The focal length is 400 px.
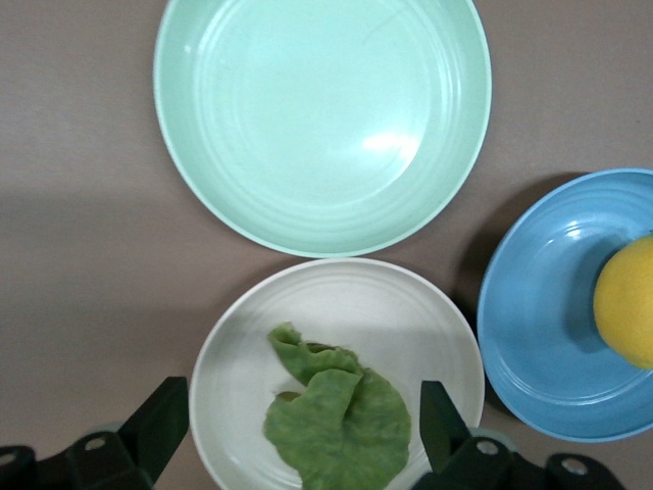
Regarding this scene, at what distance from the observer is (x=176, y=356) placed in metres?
0.274

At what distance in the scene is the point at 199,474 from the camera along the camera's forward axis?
291 millimetres

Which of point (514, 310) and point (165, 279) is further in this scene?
point (514, 310)

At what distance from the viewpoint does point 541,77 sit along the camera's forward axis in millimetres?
269

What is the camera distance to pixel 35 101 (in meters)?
0.239

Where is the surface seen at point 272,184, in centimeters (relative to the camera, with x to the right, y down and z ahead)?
(-3.6, -4.2, 25.4)

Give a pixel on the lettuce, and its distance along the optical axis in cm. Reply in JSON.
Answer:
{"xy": [342, 424], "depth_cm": 27.4}

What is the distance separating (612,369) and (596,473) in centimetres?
26.8

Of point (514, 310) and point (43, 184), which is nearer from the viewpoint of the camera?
point (43, 184)

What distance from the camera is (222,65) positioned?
23.9cm

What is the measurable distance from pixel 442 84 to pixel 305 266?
5.77 inches

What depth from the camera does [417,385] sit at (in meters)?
0.289

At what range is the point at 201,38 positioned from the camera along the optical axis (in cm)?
23.1

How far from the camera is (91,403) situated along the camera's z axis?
27.3 cm

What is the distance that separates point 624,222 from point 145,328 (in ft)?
1.149

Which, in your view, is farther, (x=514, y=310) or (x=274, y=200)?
(x=514, y=310)

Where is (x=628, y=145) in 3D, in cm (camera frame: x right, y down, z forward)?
(21.6, -7.5, 28.4)

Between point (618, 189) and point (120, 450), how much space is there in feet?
1.045
